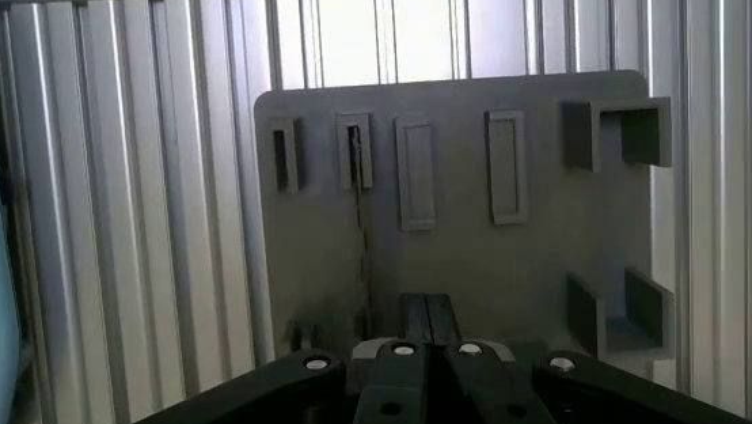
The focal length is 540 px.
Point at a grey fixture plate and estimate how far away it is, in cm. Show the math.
Pixel: (504, 204)
Edges: (265, 224), (649, 214)
Apparent span = sqrt((649 - 265)**2 + (224 - 214)**2) = 384 px
Actual span ~ 20.7 cm
Distance = focal length * actual span / apparent span = 540 * 20.7 / 384 = 29.1 cm
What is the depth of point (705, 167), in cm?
29.4
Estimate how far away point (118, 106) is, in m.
0.28
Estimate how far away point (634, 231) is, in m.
0.29
